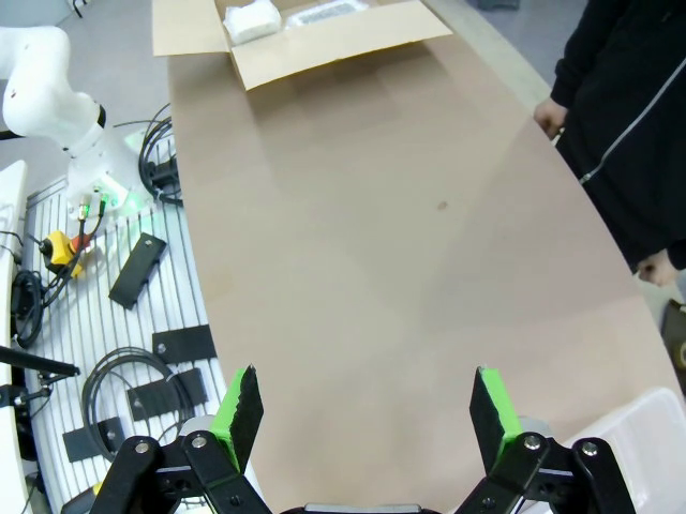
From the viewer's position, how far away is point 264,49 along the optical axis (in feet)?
1.769

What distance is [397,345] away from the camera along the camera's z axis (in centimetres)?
46.9

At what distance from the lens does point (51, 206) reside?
0.766 metres

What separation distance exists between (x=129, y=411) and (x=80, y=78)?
270.5 cm

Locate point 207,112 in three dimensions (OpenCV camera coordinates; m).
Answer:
(-0.244, -0.276, 0.638)

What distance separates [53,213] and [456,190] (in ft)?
2.934

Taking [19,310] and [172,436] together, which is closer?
[172,436]

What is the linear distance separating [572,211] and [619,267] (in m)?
0.113

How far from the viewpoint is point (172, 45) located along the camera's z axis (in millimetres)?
523

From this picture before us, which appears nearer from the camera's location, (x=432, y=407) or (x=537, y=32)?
(x=432, y=407)

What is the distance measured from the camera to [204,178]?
0.583 meters

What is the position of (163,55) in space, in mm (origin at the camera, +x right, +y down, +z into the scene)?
(-282, -332, 505)

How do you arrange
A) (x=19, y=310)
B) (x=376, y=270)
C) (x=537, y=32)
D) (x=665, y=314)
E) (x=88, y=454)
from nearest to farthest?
(x=376, y=270) → (x=88, y=454) → (x=19, y=310) → (x=665, y=314) → (x=537, y=32)

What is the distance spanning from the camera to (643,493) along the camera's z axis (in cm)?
35.7

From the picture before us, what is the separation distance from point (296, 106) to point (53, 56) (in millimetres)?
429

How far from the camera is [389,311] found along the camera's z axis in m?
0.485

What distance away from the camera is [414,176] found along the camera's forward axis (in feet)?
1.824

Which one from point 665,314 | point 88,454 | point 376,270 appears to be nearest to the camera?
point 376,270

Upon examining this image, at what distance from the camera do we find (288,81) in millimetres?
650

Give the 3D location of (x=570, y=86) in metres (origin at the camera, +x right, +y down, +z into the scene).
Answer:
(0.447, -0.353, 0.614)

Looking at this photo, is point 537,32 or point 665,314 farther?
point 537,32

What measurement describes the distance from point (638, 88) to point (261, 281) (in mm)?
629

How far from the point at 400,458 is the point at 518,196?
401mm
